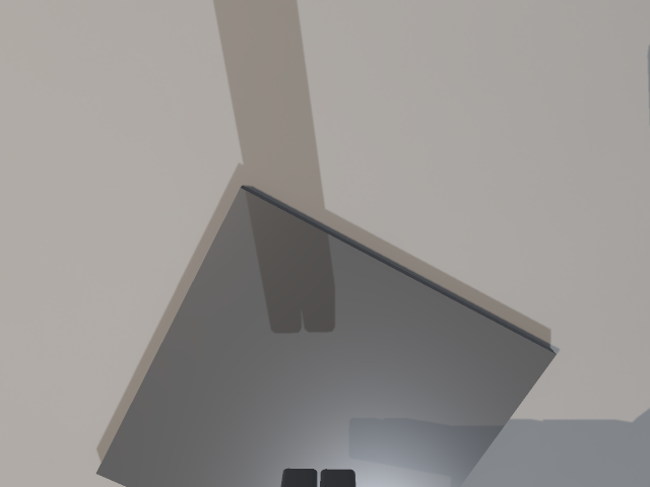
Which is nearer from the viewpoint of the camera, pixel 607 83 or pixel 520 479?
pixel 607 83

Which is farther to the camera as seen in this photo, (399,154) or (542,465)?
(542,465)

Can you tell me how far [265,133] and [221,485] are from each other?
0.10 m

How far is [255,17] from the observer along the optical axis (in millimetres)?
113

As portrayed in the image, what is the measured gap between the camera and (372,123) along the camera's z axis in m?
0.12

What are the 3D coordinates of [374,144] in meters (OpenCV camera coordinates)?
(0.011, -0.023, 0.121)

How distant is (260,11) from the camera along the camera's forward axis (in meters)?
0.11

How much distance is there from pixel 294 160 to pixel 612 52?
0.07 m

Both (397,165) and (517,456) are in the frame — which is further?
(517,456)

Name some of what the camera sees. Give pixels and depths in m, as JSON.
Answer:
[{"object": "tile", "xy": [318, 368], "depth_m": 0.132}]

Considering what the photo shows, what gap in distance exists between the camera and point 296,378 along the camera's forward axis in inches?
5.22

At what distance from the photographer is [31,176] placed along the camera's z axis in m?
0.12

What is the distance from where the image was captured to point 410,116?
0.12 meters

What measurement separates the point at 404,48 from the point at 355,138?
0.88 inches

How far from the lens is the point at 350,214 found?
0.12 m

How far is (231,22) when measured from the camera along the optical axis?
0.11m

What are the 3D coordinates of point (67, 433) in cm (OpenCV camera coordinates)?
(-7.0, 5.2, 14.1)

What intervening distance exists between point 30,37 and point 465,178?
0.10 metres
